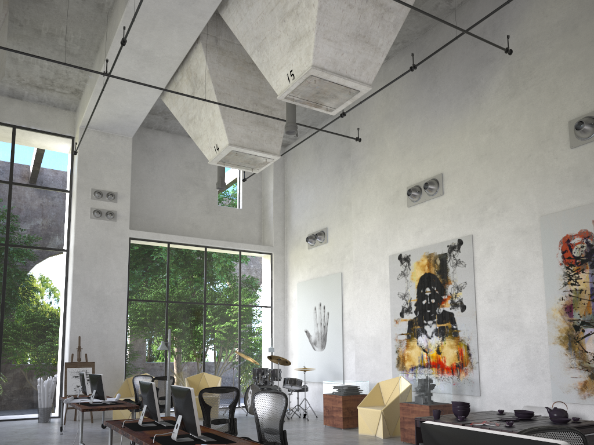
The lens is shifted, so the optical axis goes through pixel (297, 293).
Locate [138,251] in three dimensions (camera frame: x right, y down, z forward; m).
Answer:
(-10.17, -2.67, 32.66)

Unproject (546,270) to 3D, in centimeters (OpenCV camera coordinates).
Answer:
(407, -38, 832)

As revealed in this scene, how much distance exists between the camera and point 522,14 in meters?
9.00

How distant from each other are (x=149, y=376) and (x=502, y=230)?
314 inches

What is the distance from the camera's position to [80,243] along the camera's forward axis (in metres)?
13.5

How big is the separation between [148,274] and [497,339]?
27.0 metres

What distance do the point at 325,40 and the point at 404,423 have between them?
6.53 metres

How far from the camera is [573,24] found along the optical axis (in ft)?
26.8

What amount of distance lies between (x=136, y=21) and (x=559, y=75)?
7535mm

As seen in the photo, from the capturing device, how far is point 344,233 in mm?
13977

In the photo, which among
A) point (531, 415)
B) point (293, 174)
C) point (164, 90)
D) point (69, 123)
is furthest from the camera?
point (293, 174)

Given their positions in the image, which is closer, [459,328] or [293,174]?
[459,328]

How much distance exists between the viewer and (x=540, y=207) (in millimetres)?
8488

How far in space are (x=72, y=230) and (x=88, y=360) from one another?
11.7ft

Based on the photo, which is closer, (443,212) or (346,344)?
(443,212)

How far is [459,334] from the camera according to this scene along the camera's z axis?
9.76m

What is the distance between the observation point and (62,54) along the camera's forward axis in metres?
11.8

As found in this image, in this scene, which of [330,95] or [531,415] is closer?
[531,415]

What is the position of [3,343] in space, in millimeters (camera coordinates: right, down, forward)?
(-13640, 2352, 23654)

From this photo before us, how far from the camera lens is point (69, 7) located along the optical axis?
10214 millimetres

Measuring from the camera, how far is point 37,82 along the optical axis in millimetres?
13003

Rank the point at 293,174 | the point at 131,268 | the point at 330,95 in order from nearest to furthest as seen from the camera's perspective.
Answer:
the point at 330,95
the point at 293,174
the point at 131,268

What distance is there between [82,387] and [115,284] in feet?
12.6
